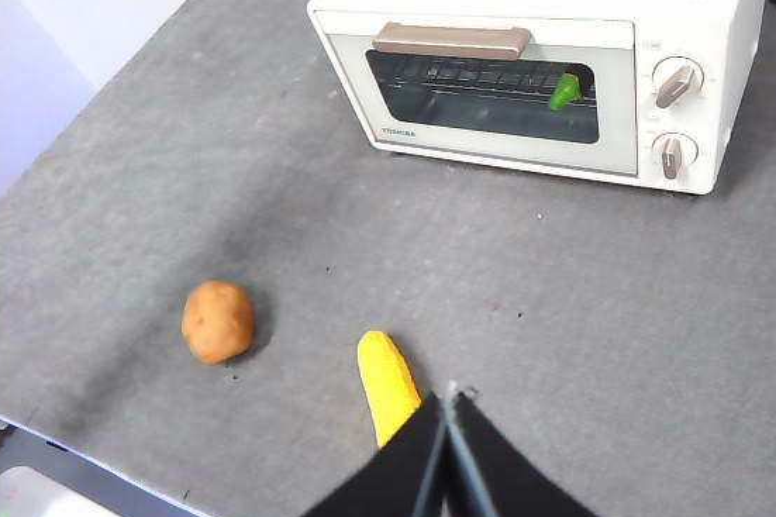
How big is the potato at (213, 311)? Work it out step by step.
Physical size ≈ 7.7 cm
Opposite edges: (201, 285), (233, 355)
Apparent size = √((233 − 201)² + (355 − 285)²) = 77 px
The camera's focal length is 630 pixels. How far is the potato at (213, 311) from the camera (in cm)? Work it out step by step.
Distance = focal length × physical size ÷ apparent size = 630 × 7.7 ÷ 77 = 63.0 cm
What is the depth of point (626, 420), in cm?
49.4
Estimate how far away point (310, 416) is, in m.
0.567
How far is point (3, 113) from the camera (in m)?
1.398
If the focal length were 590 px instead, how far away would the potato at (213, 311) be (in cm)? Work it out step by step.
Distance = focal length × physical size ÷ apparent size = 590 × 7.7 ÷ 77 = 59.0 cm
